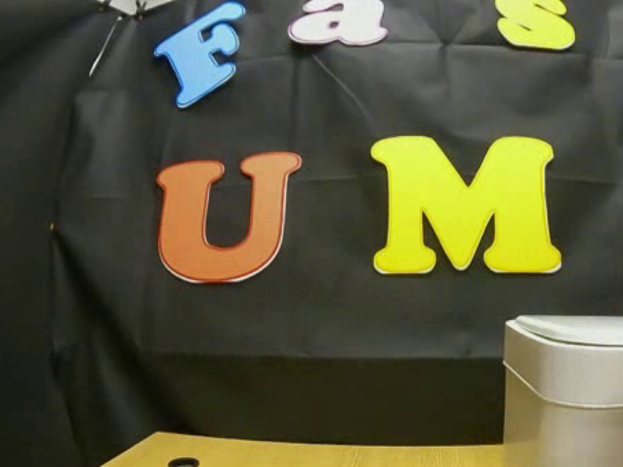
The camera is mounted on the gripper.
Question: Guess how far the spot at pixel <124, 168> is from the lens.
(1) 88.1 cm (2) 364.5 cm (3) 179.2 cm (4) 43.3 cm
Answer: (1) 88.1 cm

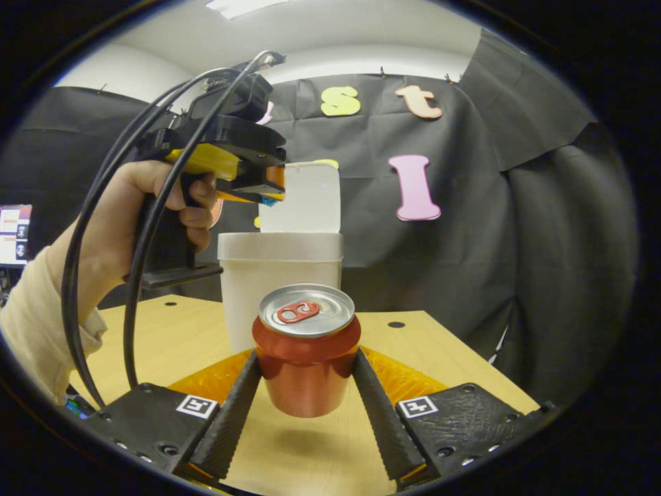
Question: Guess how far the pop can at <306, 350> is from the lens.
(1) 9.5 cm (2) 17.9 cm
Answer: (1) 9.5 cm

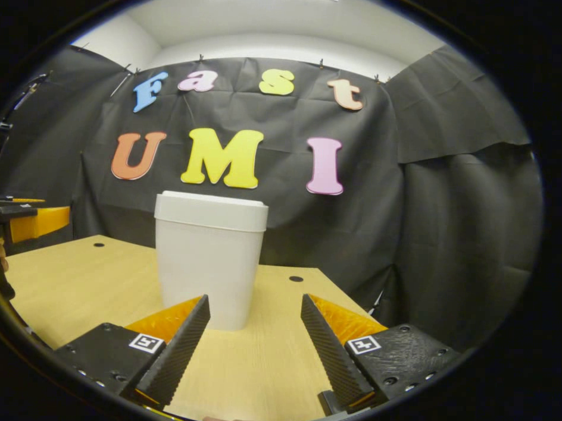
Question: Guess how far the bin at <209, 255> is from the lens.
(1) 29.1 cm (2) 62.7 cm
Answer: (1) 29.1 cm

